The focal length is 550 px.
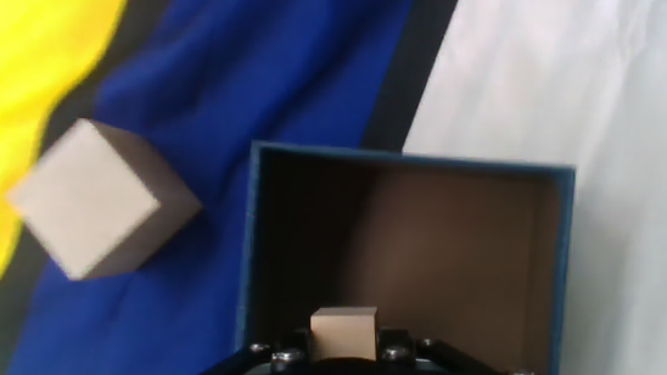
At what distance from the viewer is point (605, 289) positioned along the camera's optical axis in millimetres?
320

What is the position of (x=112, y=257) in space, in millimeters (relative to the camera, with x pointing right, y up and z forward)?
(-119, -38, 302)

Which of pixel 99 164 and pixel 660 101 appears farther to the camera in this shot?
pixel 660 101

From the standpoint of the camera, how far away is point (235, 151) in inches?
13.32

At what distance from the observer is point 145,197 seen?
293 mm

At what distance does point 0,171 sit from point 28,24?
3.74 inches

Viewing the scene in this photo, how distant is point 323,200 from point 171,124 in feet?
0.339

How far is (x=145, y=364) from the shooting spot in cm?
34.5

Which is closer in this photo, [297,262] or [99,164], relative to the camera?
[99,164]

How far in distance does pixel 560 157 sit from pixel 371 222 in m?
0.119

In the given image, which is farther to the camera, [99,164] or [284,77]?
[284,77]

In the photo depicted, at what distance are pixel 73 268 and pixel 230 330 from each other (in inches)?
3.86

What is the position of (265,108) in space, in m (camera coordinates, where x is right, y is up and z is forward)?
(-0.041, 0.048, 0.335)

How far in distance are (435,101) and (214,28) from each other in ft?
0.455

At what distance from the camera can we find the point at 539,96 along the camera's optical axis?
32.7 centimetres

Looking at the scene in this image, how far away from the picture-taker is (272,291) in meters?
0.321

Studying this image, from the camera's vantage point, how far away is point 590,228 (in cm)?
32.2

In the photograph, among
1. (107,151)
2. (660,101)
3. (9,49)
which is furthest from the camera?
(9,49)

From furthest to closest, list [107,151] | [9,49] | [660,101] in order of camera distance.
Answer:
[9,49], [660,101], [107,151]

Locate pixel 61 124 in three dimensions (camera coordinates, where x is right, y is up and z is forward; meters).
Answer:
(-0.170, 0.039, 0.352)

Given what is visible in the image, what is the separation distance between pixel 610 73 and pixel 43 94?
0.350m

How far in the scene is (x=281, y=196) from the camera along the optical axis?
0.319m

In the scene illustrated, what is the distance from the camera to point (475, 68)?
33.2cm
